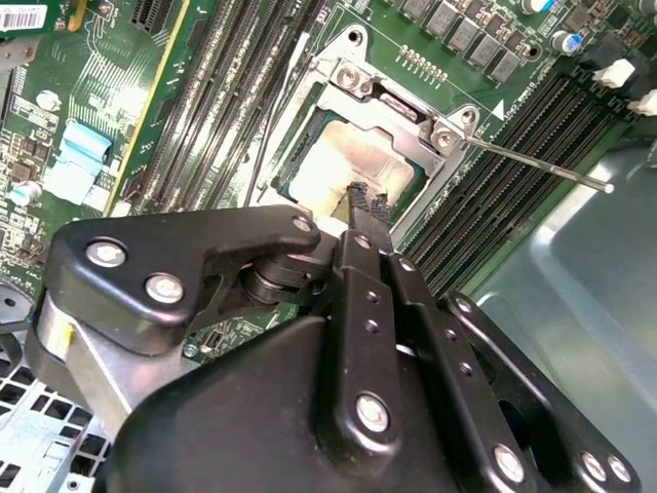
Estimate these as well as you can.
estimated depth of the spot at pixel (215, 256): 3.4 inches.
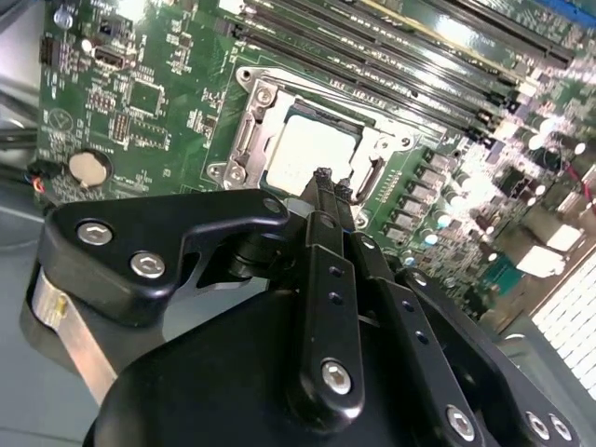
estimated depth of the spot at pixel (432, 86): 7.5 inches.
